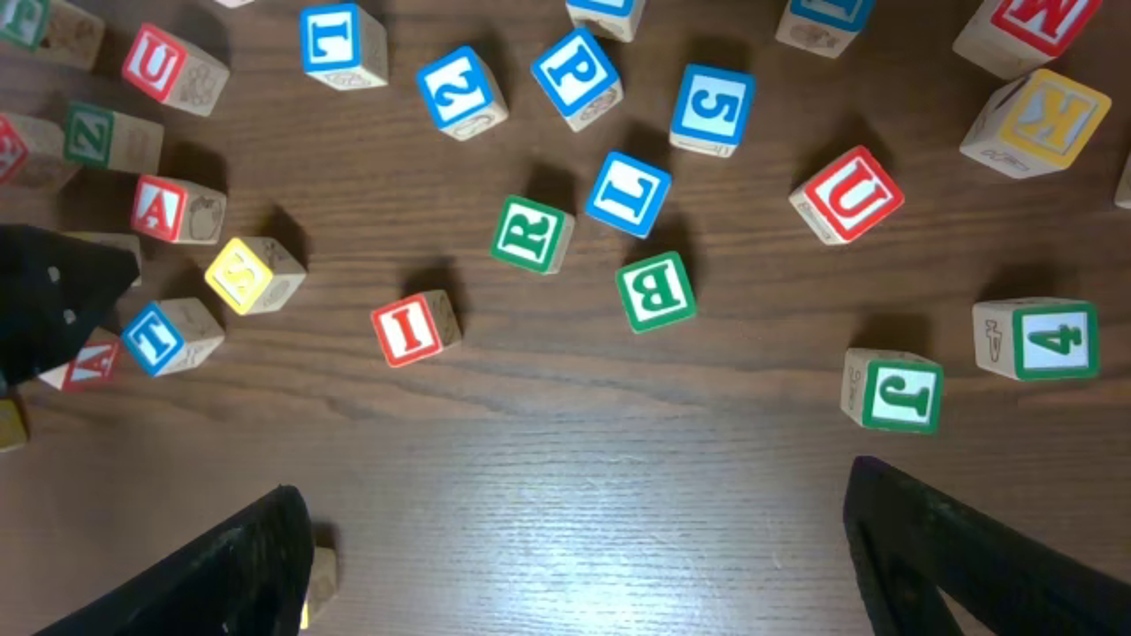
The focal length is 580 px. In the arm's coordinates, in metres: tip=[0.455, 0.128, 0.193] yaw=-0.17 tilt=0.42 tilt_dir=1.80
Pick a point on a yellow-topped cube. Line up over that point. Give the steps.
Yellow-topped cube: at (257, 274)
Where the gripper would land: (629, 369)
Error right in the image: about -0.188 m
Error up in the image: about 0.047 m
Image right, in the arm's axes = (cos(yaw), sin(yaw)) = (cos(-0.17), sin(-0.17)) = (0.986, -0.169)
Image up, in the arm's axes = (-sin(yaw), cos(yaw)) = (0.169, 0.986)
Move = error right * image right + error up * image up = -0.188 * (0.986, -0.169) + 0.047 * (0.169, 0.986) = (-0.177, 0.078) m
Target = tip + move = (0.455, 0.128) + (-0.177, 0.078) = (0.278, 0.206) m
Distance to move = sqrt((-0.177)^2 + 0.078^2) = 0.193 m
Lined up before moving (within 0.02 m)? 0.193 >= 0.02, so no
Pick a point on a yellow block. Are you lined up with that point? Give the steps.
Yellow block: at (1057, 112)
Where the gripper would land: (629, 369)
Error right in the image: about 0.167 m
Error up in the image: about 0.111 m
Image right, in the arm's axes = (cos(yaw), sin(yaw)) = (cos(-0.17), sin(-0.17)) = (0.986, -0.169)
Image up, in the arm's axes = (-sin(yaw), cos(yaw)) = (0.169, 0.986)
Move = error right * image right + error up * image up = 0.167 * (0.986, -0.169) + 0.111 * (0.169, 0.986) = (0.183, 0.081) m
Target = tip + move = (0.455, 0.128) + (0.183, 0.081) = (0.638, 0.209) m
Distance to move = sqrt(0.183^2 + 0.081^2) = 0.200 m
Lined up (within 0.02 m)? 0.200 >= 0.02, so no
